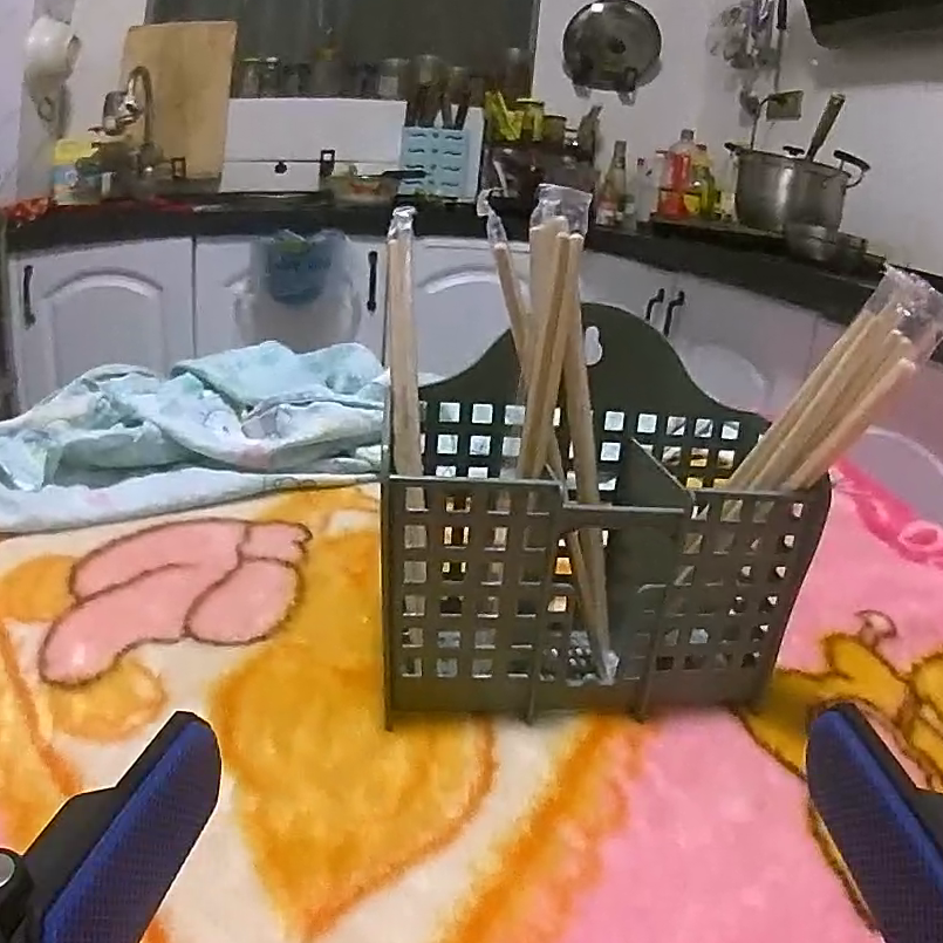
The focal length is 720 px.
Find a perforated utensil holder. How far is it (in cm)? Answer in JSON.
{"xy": [480, 602], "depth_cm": 27.1}
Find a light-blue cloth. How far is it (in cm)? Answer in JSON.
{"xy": [123, 444], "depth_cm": 45.9}
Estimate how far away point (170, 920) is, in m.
0.184
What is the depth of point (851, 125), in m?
1.322
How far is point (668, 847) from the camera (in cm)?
23.6
